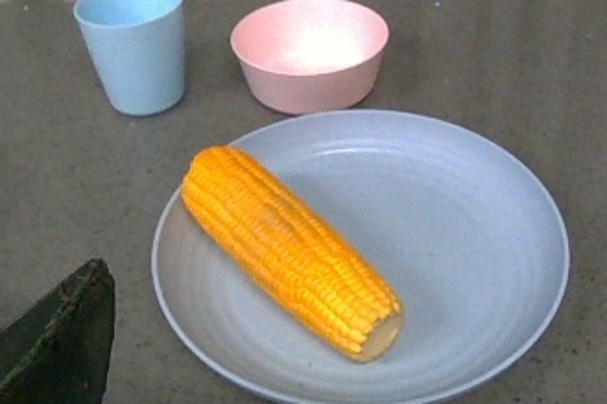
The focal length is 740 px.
(1) Reply with right or left: which side of the corn is the plate at column 441, row 209 on in the image?
Solution: Right
(2) With a forward move of 13 cm, do the fingertips end up beyond where they'd be level with the corn?
Solution: No
(3) Is advancing the gripper 20 cm enough to take its fingertips past the plate at column 441, row 209?
Solution: No
